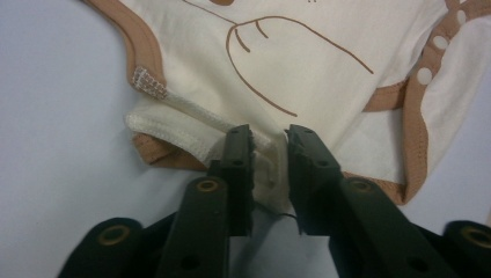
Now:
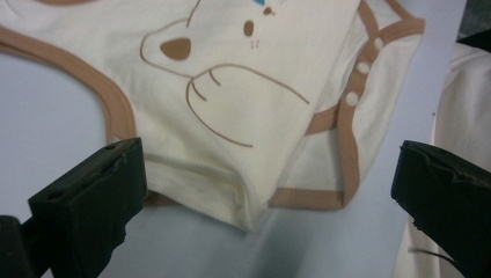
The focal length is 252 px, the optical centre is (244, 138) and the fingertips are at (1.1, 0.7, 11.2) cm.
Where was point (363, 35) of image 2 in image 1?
[441, 6]
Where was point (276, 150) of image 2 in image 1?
[325, 122]
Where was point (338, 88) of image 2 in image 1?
[407, 63]
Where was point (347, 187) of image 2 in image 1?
[412, 179]
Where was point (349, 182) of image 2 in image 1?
[414, 173]
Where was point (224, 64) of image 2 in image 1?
[274, 15]
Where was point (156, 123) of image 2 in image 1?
[188, 70]
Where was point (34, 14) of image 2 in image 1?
out of view
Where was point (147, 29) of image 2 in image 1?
out of view
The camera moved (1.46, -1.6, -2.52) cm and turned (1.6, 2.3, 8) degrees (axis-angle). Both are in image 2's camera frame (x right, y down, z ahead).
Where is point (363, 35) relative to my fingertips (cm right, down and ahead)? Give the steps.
In image 1: (441, 6)
Lens distortion: small
Without the rotation = (441, 6) rotated by (-1.6, -2.3, -8) degrees = (404, -6)
Disparity in x = 404 - 363 = 41 px
Pixels from centre = 404 - 244 = 160 px
Depth = (focal length * move right - pixels from centre * move ahead) / disparity = (252 * 1.46 - 160 * (-2.52)) / 41 = (367.92 - (-403.2)) / 41 = 771.12 / 41 = 18.8 cm
Right of the camera ≈ 9.0 cm
Down from the camera ≈ -7.8 cm
From the fingertips = (right, down, depth) - fingertips = (9.0, -7.8, 18.8) - (1.1, 0.7, 11.2) = (7.9, -8.5, 7.6) cm
Between the fingers? no
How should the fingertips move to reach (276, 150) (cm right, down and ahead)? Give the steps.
In image 1: (325, 122)
Lens distortion: small
Without the rotation = (325, 122) rotated by (-1.6, -2.3, -8) degrees = (311, 119)
Disparity in x = 311 - 276 = 35 px
Pixels from centre = 311 - 244 = 67 px
Depth = (focal length * move right - pixels from centre * move ahead) / disparity = (252 * 1.46 - 67 * (-2.52)) / 35 = (367.92 - (-168.84)) / 35 = 536.76 / 35 = 15.3 cm
Right of the camera = (x - centre x) * depth / focal length = (276 - 244) * 15.3 / 252 = 1.9 cm
Down from the camera = (y - centre y) * depth / focal length = (150 - 138) * 15.3 / 252 = 0.7 cm
From the fingertips = (right, down, depth) - fingertips = (1.9, 0.7, 15.3) - (1.1, 0.7, 11.2) = (0.8, 0.0, 4.1) cm
Between the fingers? no
